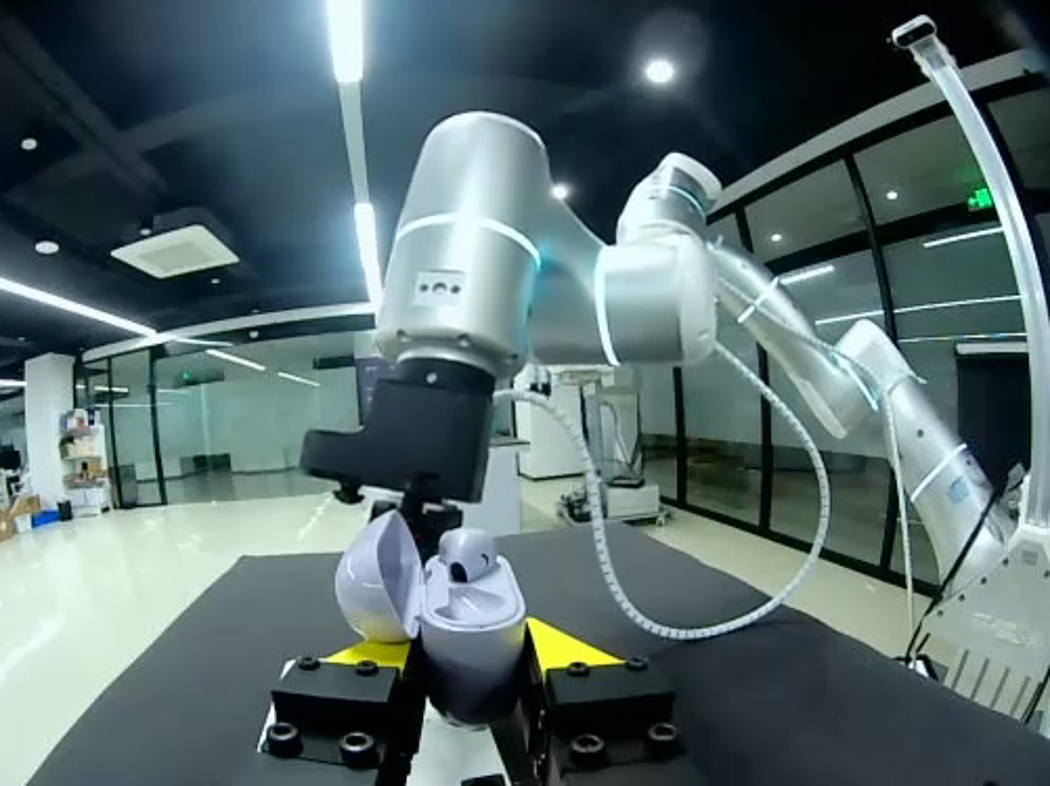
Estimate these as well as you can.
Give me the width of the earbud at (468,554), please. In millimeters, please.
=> I'd say 16 millimeters.
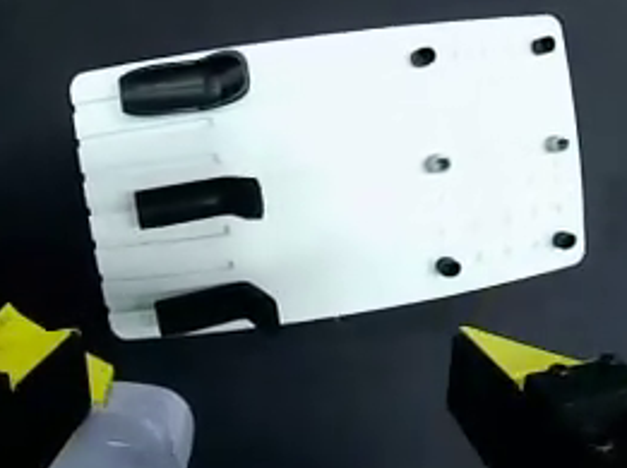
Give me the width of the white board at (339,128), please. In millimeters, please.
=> I'd say 154 millimeters.
